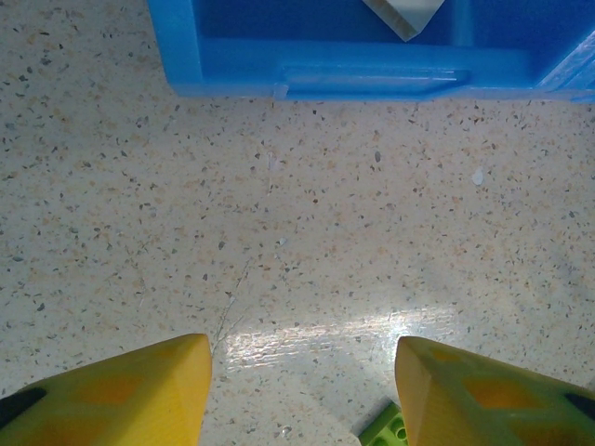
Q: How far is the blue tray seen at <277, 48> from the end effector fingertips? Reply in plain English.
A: Estimated at 9.9 centimeters.
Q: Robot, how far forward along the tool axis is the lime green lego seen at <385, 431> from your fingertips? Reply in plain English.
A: The lime green lego seen at <385, 431>: 6.8 centimeters.
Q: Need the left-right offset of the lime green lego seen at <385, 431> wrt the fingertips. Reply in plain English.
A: My estimate is 5.0 centimeters right.
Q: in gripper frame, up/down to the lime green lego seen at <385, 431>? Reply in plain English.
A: Go 13.7 centimeters down.
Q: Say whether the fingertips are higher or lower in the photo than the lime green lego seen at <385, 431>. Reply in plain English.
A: The fingertips are higher in the photo.
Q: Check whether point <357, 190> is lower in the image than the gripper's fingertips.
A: No.
